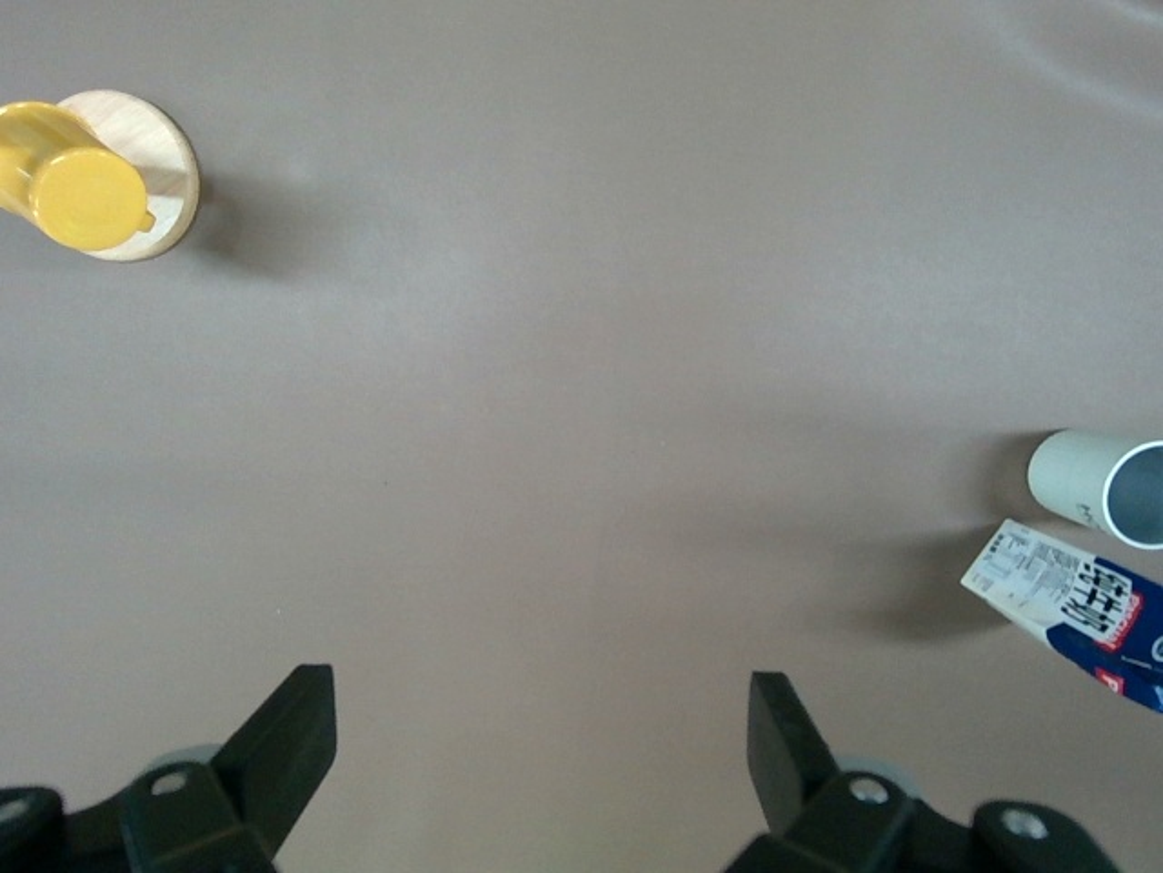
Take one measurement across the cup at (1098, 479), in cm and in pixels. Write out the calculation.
Real size ≈ 7.5 cm
Opposite edges: (1092, 529), (1104, 435)
Size in pixels = √((1104 − 1092)² + (529 − 435)²) = 95 px
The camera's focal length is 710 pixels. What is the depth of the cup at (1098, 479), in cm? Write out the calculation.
Distance from the camera = focal length × real size / size in pixels = 710 × 7.5 / 95 = 56.1 cm
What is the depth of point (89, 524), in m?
0.62
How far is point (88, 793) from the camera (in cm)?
65.8
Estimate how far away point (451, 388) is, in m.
0.60
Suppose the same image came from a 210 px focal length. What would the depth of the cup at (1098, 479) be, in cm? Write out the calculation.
Distance from the camera = focal length × real size / size in pixels = 210 × 7.5 / 95 = 16.6 cm
